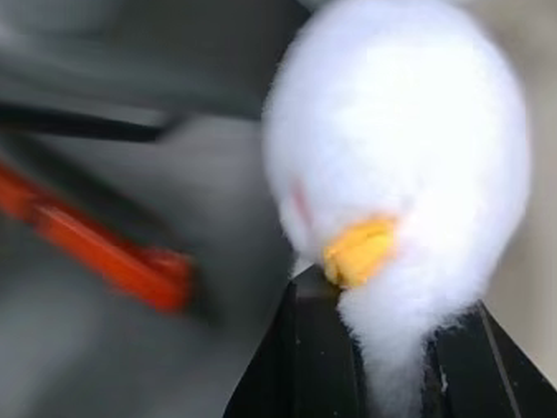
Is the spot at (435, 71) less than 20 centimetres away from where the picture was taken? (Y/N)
Y
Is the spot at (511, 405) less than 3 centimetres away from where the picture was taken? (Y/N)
N
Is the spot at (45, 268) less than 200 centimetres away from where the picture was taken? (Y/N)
Y
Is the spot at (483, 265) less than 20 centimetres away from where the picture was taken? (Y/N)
Y
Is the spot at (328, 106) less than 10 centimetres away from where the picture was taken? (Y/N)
Y
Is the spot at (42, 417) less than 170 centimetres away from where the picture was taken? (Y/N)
Y
